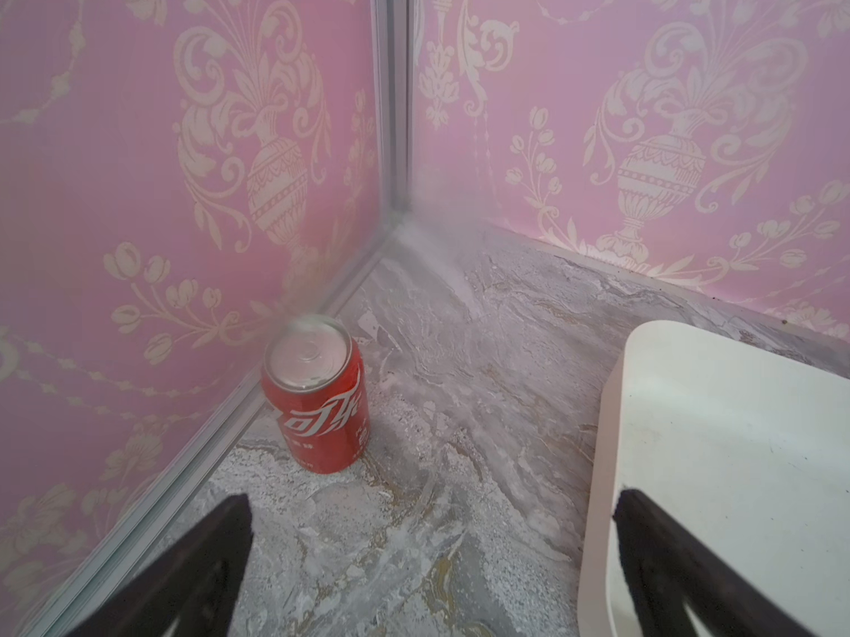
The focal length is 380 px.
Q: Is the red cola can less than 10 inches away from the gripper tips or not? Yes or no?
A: yes
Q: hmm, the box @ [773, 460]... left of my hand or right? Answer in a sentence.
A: Pretty sure it's right.
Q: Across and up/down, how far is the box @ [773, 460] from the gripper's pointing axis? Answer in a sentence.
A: Move 11.5 inches right and 7.0 inches down.
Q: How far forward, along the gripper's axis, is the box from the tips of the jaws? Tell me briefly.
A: 6.6 inches along the approach axis.
